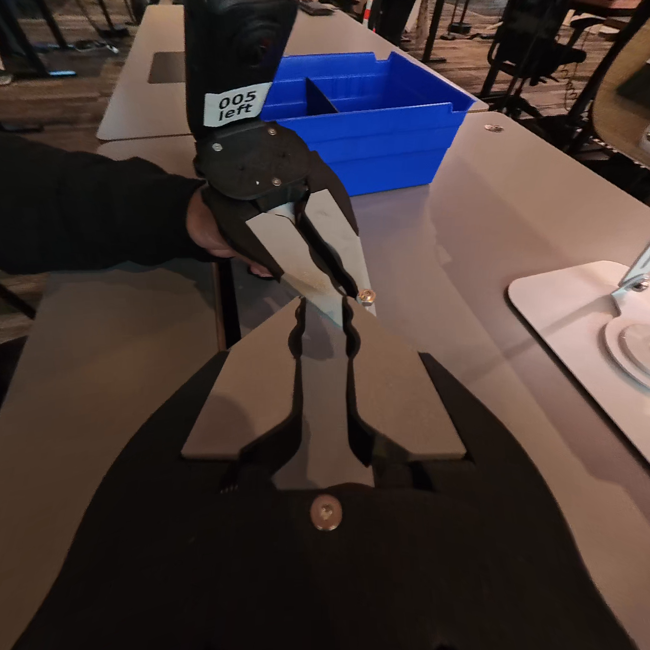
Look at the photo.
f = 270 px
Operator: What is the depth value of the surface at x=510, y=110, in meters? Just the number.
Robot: 2.348
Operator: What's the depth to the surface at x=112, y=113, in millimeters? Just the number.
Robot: 503
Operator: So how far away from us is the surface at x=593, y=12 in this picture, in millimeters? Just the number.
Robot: 1613
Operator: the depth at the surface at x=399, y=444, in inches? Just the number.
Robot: 2.6
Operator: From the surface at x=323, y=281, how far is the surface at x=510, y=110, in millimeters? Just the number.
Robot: 3259
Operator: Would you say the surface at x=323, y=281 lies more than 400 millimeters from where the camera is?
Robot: no
